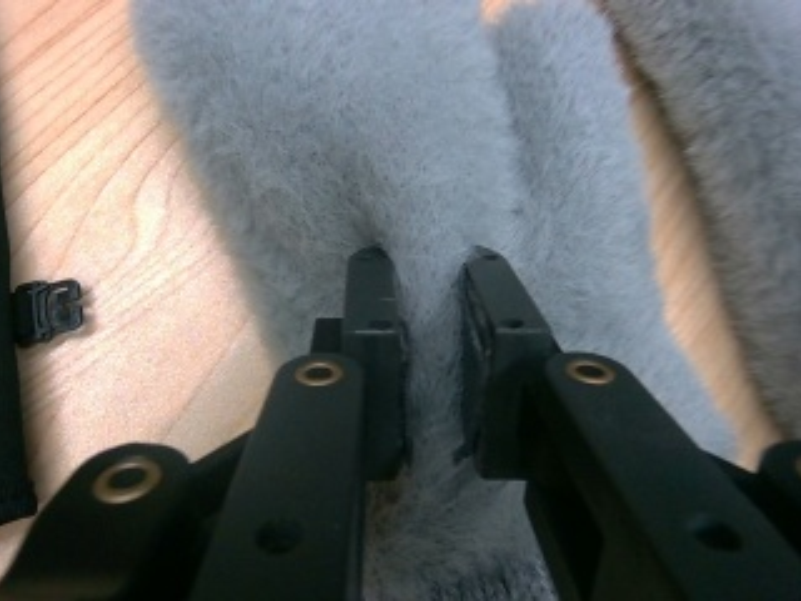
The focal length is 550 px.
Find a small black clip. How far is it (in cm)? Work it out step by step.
Location: (48, 311)
Endpoints: (47, 281), (47, 341)
Apparent size = 341 - 281 = 60 px
True size ≈ 1.3 cm
Depth = focal length · true size / apparent size = 550 · 1.3 / 60 = 11.9 cm
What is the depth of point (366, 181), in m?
0.111
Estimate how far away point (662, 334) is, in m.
0.122
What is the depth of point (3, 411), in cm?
10.6
